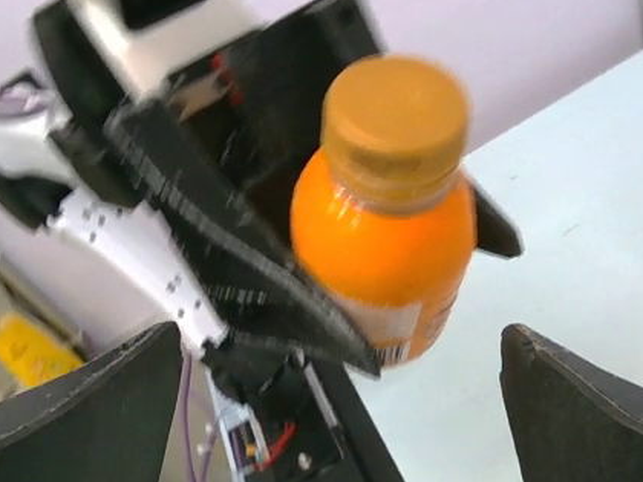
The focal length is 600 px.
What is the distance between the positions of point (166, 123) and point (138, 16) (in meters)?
0.040

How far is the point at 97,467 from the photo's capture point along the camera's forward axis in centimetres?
9.8

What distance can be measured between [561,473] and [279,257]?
115mm

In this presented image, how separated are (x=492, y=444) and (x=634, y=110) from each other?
523 millimetres

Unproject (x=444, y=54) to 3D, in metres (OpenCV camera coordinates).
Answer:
(0.178, -0.269, 0.868)

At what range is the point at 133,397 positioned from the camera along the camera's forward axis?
0.376 feet

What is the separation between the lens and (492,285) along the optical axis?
2.238ft

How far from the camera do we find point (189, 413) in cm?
74.4

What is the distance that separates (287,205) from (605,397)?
165 millimetres

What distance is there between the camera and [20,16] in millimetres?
677

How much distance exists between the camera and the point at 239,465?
0.644 m

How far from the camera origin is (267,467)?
0.622 metres

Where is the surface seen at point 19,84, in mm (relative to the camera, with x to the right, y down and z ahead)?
(-260, -134, 526)

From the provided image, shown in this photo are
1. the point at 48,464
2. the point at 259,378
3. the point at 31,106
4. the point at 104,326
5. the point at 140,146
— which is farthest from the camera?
the point at 104,326

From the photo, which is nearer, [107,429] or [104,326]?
[107,429]

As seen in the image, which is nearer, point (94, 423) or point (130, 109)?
point (94, 423)

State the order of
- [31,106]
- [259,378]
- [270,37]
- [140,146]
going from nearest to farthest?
[140,146] < [270,37] < [31,106] < [259,378]

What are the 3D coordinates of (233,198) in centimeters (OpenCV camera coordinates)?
(-3.0, -1.4, 20.7)

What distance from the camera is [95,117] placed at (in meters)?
0.278

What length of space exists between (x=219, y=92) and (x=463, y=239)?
10.8 centimetres

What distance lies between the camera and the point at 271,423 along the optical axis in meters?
0.642

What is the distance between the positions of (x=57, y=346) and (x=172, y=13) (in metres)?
0.665

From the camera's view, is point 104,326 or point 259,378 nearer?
point 259,378
